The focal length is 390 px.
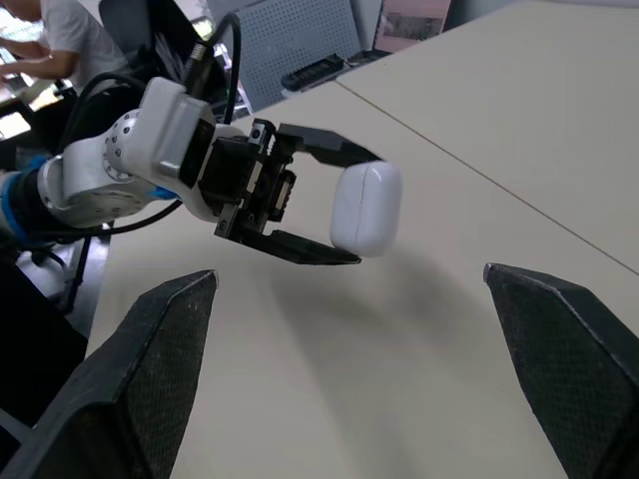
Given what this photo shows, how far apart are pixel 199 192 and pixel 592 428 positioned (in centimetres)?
21.7

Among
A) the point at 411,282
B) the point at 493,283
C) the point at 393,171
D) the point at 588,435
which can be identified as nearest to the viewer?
the point at 588,435

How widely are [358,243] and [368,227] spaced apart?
0.033ft

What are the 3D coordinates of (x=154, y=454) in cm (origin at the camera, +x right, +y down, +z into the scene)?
(-2.8, 3.6, 6.5)

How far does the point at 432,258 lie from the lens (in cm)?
31.1

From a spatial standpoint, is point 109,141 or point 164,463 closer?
point 164,463

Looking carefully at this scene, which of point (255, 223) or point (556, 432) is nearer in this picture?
point (556, 432)

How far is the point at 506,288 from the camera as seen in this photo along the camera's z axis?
0.303 feet

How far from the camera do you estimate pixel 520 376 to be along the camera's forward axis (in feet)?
0.283

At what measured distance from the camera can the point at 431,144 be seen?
448mm

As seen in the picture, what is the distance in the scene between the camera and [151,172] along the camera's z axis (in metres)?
0.202

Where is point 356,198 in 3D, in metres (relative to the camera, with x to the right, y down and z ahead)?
(0.018, -0.021, 0.195)

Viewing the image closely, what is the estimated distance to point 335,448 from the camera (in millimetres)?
225

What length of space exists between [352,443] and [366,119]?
0.447 meters

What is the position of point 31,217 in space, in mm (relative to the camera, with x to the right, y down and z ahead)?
(-220, -18, 292)

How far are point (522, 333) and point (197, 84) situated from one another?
21.0cm

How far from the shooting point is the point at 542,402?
77 millimetres

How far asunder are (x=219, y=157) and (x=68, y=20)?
5.122 feet

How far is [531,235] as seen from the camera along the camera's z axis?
0.303 m

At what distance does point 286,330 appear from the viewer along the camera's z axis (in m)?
0.300

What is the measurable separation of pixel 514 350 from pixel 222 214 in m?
0.187

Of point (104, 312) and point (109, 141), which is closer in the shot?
point (109, 141)

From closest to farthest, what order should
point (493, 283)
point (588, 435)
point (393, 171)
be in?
point (588, 435) → point (493, 283) → point (393, 171)
